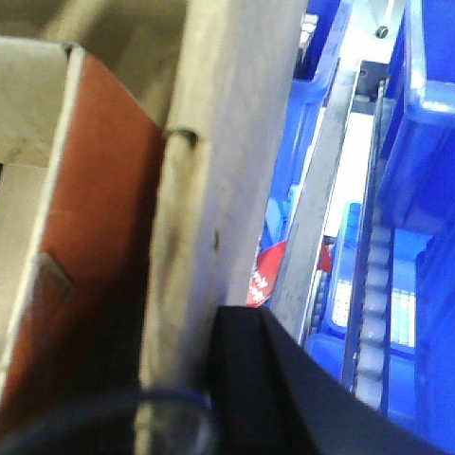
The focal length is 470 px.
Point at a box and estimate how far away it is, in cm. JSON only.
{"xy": [45, 193], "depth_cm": 9.5}
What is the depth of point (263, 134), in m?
0.172
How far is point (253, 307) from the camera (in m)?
0.107
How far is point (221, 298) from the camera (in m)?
0.114
